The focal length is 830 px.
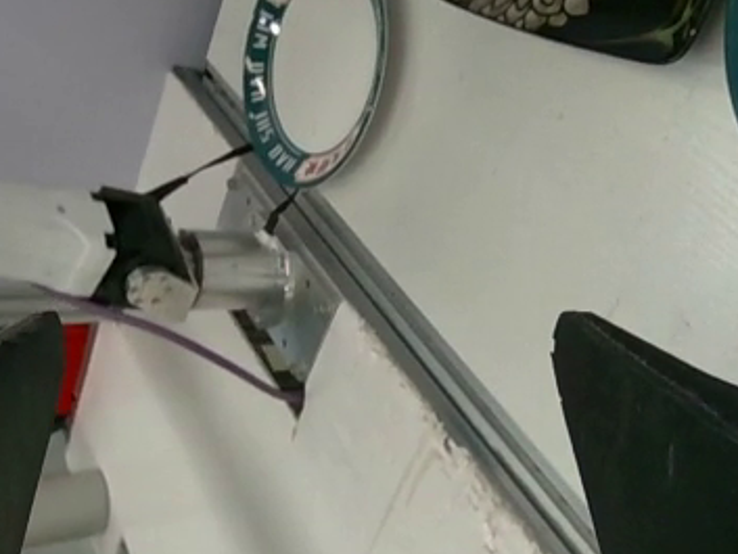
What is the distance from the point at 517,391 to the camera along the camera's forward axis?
48.6cm

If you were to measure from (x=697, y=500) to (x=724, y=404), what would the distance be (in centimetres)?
1.1

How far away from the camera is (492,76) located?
1.616ft

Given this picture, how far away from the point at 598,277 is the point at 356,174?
8.83 inches

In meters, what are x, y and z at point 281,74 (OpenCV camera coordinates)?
(-0.074, -0.170, 0.673)

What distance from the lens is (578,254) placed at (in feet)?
1.469

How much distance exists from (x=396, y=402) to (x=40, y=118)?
506 millimetres

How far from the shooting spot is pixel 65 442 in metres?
1.156

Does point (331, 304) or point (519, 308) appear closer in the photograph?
point (519, 308)

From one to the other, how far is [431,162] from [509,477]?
200 mm

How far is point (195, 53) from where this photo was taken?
0.860 metres

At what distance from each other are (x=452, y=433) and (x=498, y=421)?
38mm

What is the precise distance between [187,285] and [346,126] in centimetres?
16.6

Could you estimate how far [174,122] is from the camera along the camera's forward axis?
848 mm

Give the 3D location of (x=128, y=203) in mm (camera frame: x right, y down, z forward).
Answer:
(-175, -53, 587)

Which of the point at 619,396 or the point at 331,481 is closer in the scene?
the point at 619,396

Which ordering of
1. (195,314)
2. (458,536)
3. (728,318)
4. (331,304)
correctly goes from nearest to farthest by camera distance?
1. (728,318)
2. (458,536)
3. (331,304)
4. (195,314)

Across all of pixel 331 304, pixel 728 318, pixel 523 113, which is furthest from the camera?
pixel 331 304

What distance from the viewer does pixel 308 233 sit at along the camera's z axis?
651 mm

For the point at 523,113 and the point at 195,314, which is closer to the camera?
the point at 523,113

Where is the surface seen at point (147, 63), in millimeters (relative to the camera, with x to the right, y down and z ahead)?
(-235, -226, 841)

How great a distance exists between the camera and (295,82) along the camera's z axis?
65.6cm

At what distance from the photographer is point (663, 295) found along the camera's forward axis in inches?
16.09
